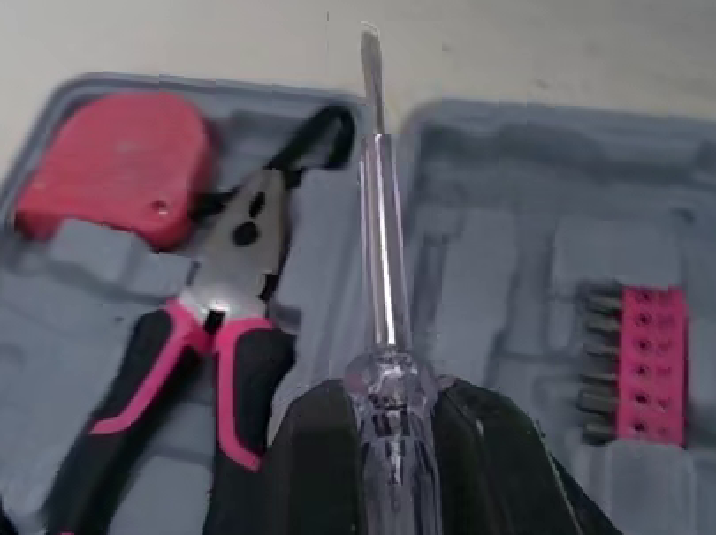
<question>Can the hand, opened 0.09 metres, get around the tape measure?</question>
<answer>yes</answer>
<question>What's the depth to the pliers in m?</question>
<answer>0.184 metres</answer>
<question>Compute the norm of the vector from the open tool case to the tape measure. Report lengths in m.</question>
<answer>0.127 metres</answer>
